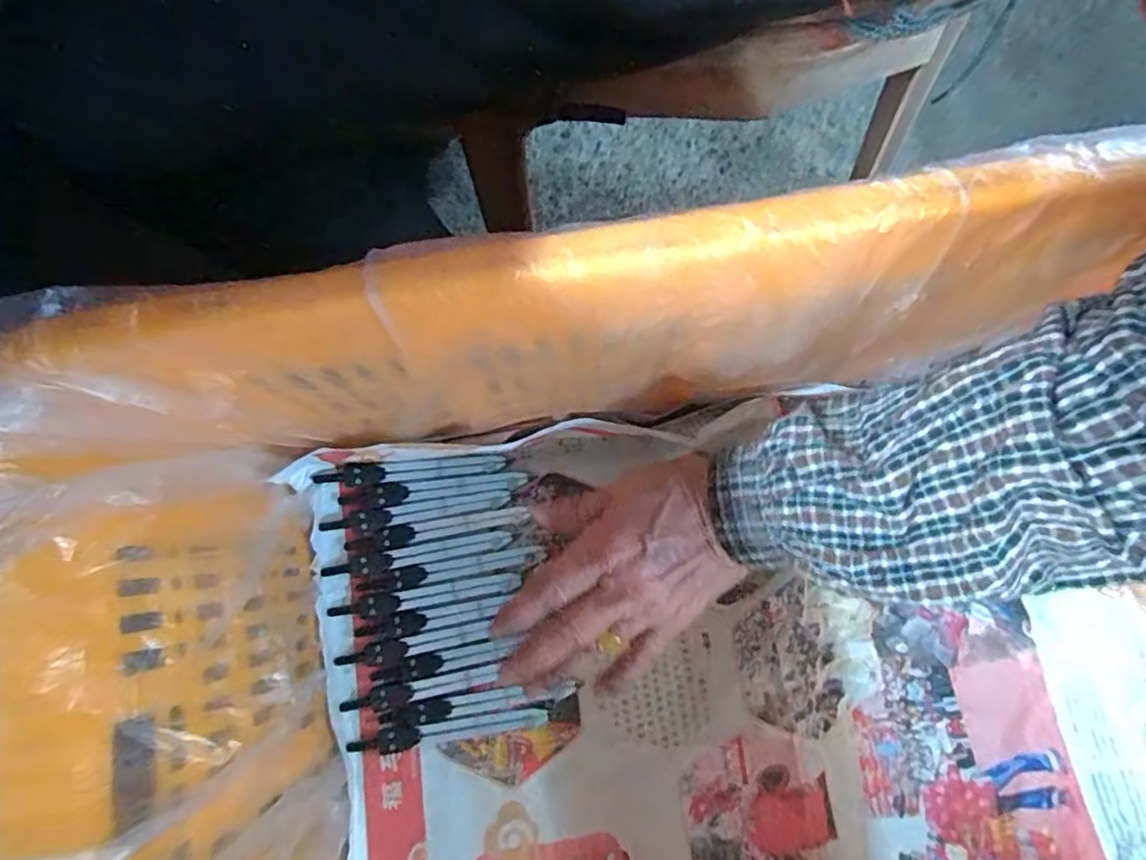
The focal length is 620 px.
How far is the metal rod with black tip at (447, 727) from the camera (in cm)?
35.3
